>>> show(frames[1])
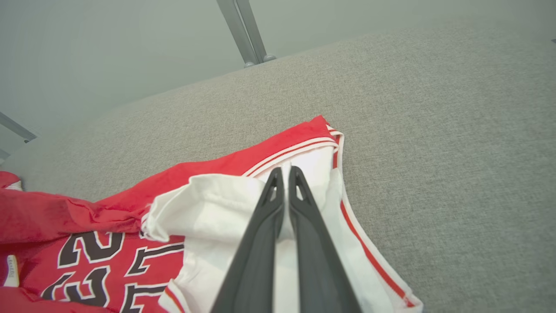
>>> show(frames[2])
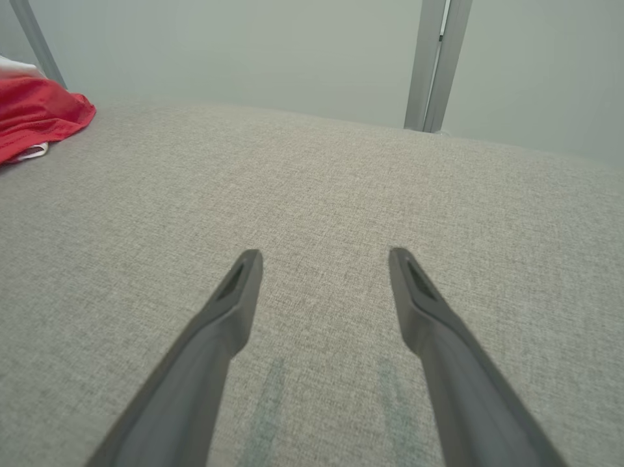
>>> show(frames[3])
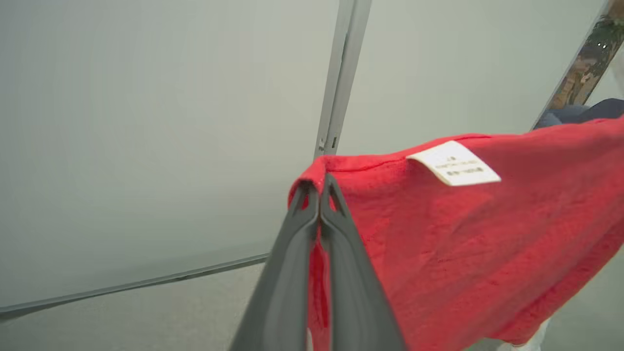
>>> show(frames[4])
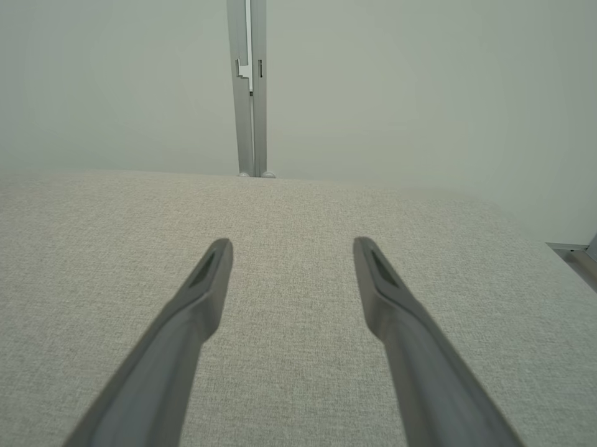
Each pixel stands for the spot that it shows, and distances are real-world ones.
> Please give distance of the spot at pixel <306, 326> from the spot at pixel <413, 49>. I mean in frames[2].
0.547 meters
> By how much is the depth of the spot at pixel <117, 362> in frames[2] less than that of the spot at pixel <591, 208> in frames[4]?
0.690 meters
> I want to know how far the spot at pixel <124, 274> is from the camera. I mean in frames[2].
0.183 meters
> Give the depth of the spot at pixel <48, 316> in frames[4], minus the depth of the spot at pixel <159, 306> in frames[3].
-0.132 meters
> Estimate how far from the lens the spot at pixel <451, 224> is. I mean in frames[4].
0.395 meters
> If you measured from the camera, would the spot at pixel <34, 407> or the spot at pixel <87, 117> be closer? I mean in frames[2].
the spot at pixel <34, 407>
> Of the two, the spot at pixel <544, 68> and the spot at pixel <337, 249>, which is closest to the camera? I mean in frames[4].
the spot at pixel <337, 249>
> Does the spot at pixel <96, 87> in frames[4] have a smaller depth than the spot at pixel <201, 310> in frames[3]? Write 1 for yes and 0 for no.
0
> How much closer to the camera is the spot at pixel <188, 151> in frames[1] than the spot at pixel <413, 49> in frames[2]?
0.275 meters
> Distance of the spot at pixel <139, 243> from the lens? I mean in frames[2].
0.202 meters
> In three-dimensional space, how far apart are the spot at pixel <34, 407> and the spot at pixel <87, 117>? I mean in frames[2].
0.342 meters
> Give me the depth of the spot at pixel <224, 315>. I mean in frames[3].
0.368 meters
